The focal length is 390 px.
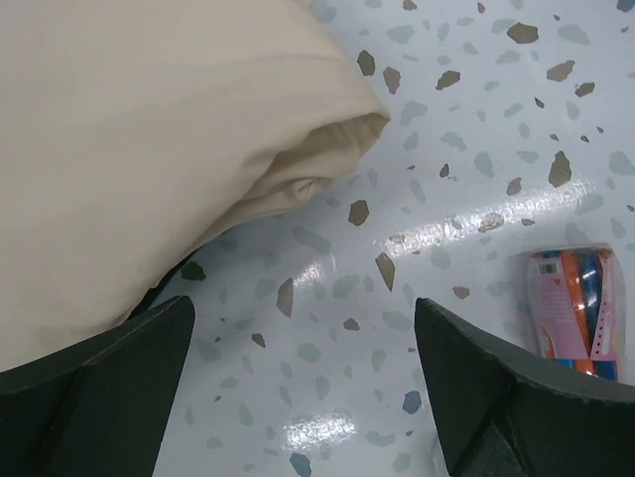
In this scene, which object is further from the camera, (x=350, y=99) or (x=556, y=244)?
(x=556, y=244)

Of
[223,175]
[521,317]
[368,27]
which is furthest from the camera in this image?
[368,27]

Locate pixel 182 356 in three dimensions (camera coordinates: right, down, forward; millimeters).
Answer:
(-50, 40, 136)

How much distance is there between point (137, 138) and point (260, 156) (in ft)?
0.156

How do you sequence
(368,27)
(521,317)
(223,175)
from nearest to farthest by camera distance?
1. (223,175)
2. (521,317)
3. (368,27)

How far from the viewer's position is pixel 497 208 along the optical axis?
266 millimetres

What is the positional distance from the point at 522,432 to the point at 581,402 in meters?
0.020

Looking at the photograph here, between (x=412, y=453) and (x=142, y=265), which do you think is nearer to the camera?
(x=142, y=265)

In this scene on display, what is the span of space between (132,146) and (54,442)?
105 mm

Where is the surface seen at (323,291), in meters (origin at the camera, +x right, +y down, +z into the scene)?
(0.000, 0.035, 0.276)

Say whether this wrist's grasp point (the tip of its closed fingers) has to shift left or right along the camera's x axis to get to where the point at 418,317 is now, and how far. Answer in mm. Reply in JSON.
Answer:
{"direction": "right", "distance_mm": 43}

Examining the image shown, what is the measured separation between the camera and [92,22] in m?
0.155

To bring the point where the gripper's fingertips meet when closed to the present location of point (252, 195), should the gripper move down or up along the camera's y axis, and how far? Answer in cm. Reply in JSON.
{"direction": "up", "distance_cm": 4.4}

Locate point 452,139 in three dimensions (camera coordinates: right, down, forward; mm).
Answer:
(92, -72, 274)

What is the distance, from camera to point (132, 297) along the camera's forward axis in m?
0.142

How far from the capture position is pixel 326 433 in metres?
0.267

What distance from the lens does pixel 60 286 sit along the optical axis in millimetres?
136

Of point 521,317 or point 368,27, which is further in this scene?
point 368,27

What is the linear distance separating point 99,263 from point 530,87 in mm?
286

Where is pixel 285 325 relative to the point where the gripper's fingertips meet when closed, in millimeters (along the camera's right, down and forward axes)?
(-19, 35, 129)

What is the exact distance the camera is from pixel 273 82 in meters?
0.149

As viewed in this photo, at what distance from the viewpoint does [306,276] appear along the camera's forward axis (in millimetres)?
279

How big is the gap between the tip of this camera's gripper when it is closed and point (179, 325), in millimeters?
45

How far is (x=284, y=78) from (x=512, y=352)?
0.123 metres

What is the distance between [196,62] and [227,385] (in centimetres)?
21.7

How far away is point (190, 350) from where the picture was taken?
28.5 cm

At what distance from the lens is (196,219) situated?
0.460 feet
